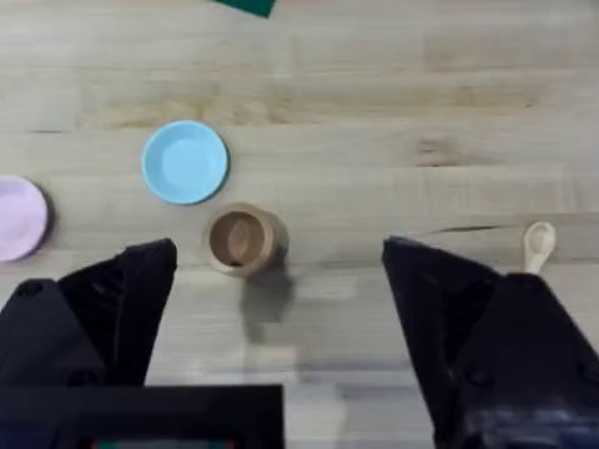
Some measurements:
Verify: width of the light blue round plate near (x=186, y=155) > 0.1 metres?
No.
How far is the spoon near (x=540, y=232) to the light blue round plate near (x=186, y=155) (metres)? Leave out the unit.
0.33
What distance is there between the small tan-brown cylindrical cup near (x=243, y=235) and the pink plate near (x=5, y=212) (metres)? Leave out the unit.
0.23
